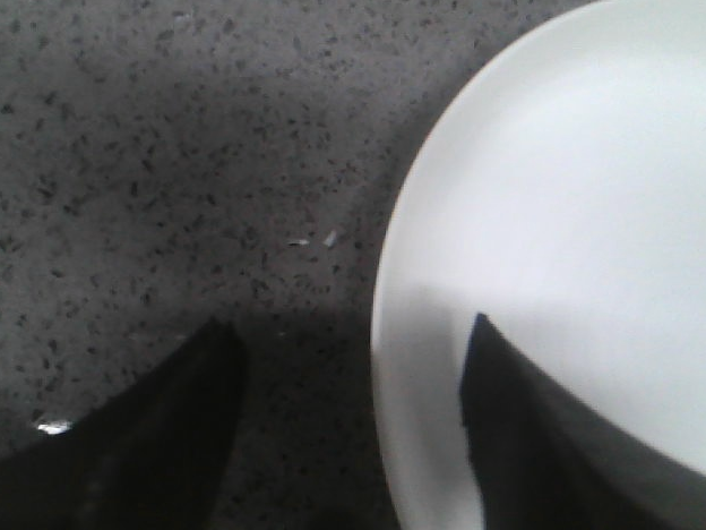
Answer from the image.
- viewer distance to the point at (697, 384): 0.156 m
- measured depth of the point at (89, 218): 0.130 m
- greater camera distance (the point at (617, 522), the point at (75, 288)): the point at (75, 288)
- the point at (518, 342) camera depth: 0.146 m
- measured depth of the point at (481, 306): 0.144 m
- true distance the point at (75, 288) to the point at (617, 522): 0.115 m
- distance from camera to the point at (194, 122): 0.137 m
